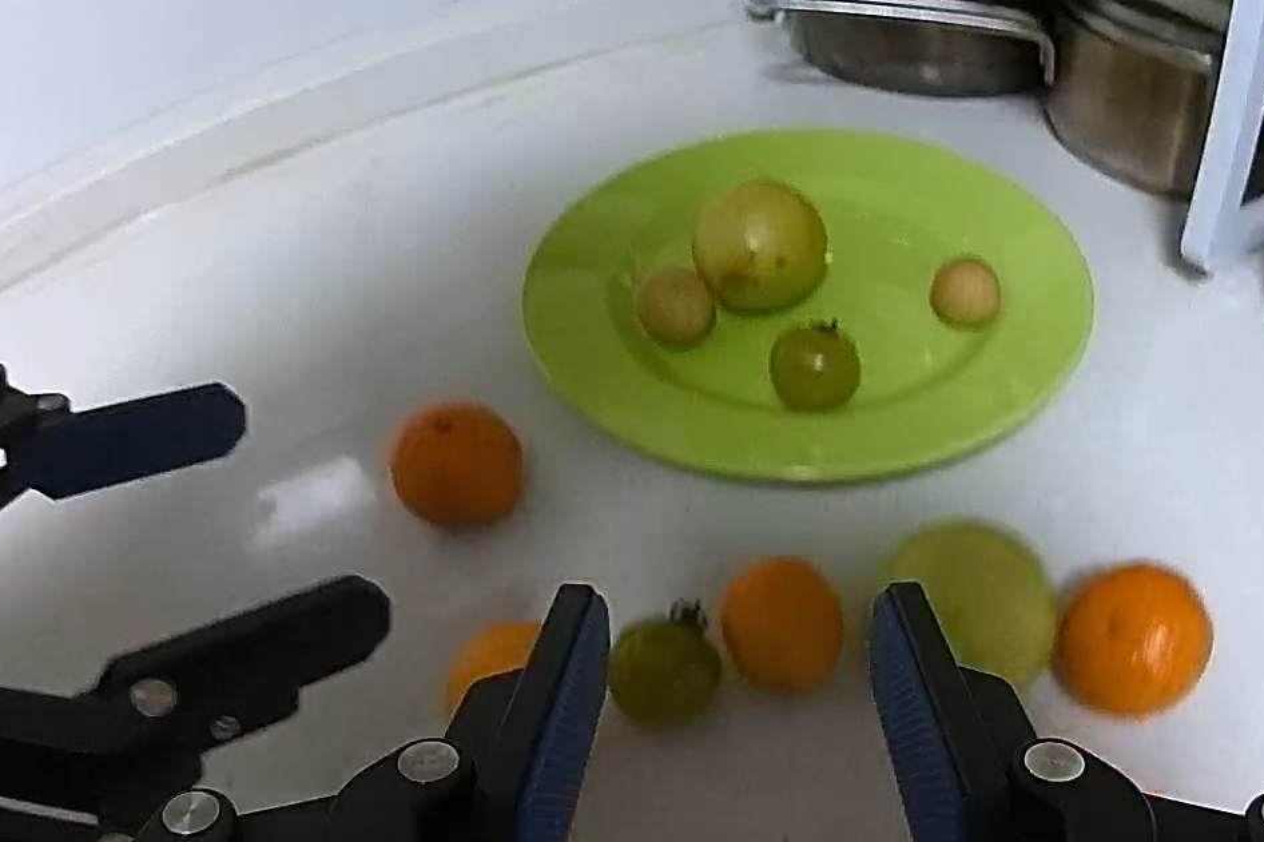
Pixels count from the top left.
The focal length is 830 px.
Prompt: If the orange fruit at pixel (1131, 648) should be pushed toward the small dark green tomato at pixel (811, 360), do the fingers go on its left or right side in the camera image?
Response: right

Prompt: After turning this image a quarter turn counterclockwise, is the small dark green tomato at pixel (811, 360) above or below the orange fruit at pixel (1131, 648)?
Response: below

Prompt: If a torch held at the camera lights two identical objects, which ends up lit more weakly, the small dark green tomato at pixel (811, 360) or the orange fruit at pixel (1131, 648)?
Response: the small dark green tomato

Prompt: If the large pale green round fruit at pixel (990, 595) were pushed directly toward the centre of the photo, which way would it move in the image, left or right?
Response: left

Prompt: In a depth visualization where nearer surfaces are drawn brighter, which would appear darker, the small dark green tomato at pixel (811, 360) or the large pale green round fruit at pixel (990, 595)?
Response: the small dark green tomato

